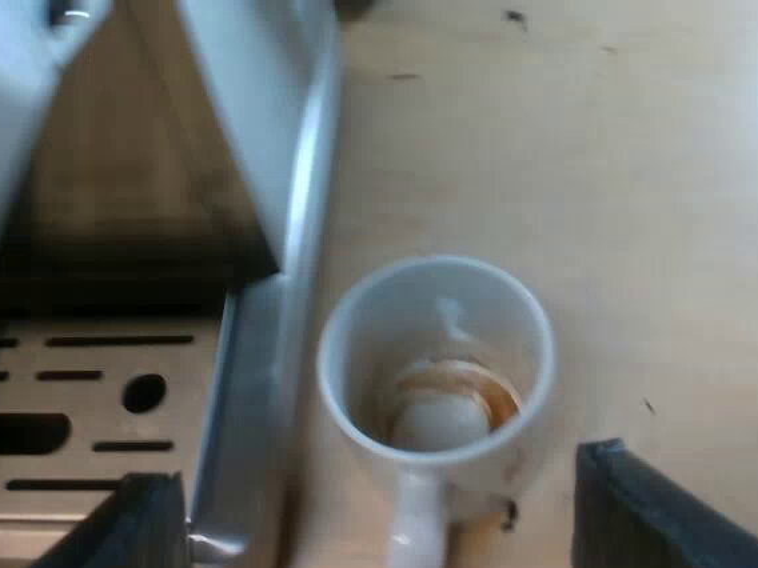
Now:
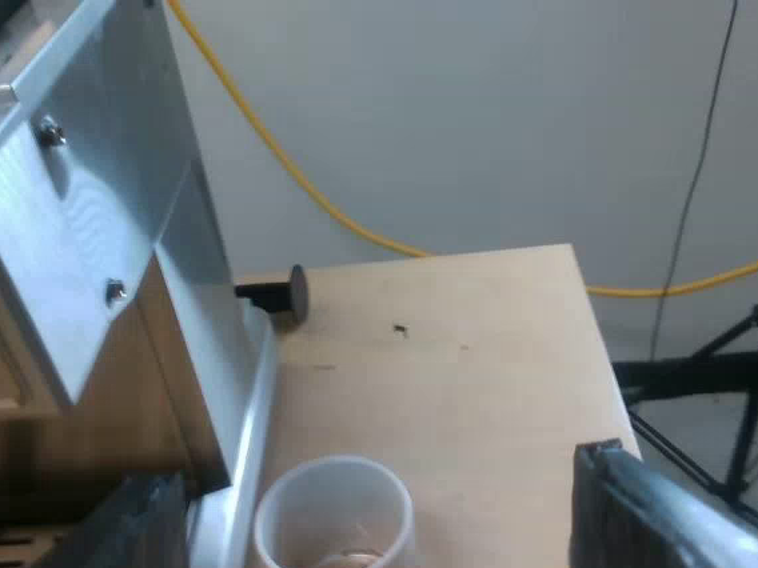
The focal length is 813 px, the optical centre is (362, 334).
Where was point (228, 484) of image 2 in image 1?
[277, 269]
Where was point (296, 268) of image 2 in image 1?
out of view
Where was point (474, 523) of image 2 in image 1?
[614, 320]
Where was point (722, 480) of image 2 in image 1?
out of view
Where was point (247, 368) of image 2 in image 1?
[300, 83]
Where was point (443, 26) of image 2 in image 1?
out of view
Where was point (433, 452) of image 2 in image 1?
[558, 213]
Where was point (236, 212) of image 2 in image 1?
out of view
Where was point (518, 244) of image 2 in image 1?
out of view
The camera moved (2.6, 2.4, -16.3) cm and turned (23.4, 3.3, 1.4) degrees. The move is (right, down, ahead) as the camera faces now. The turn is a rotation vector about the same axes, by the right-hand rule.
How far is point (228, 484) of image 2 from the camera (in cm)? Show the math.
Match in image 1: (277, 269)
Lens distortion: small
With the camera's turn undone = (277, 269) rotated by (-23.4, -3.3, -1.4) degrees = (225, 615)
Parallax in y = 615 − 484 = 131 px
Pixels from centre = 615 − 334 = 281 px
Depth = (focal length × move down − pixels from centre × move ahead) / parallax = (813 × 2.4 − 281 × (-16.3)) / 131 = (1951.2 − (-4580.3)) / 131 = 6531.5 / 131 = 49.9 cm
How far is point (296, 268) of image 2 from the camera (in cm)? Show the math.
Match in image 1: out of view, so can't triangulate
Estimated depth ≈ 69.0 cm
